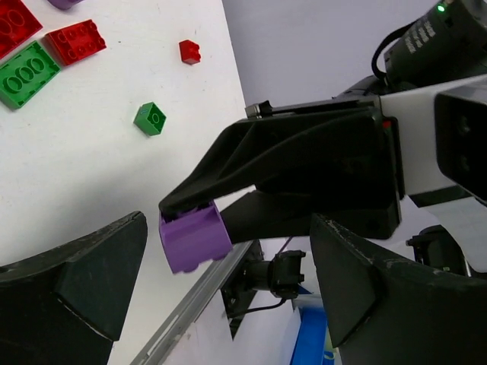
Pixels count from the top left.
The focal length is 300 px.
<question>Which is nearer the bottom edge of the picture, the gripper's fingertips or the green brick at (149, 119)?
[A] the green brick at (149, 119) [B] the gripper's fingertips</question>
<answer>[B]</answer>
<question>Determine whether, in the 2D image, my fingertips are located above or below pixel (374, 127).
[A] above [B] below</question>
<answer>[B]</answer>
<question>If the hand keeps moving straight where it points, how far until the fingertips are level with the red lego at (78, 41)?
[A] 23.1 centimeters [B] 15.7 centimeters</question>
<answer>[A]</answer>
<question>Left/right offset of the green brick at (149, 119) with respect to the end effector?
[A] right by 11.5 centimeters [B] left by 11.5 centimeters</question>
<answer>[B]</answer>
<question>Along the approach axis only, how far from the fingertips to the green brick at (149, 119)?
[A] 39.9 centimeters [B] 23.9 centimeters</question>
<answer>[B]</answer>
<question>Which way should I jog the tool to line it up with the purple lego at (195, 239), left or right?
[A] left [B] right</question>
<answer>[A]</answer>
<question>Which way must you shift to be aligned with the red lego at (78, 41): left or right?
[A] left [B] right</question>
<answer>[A]</answer>
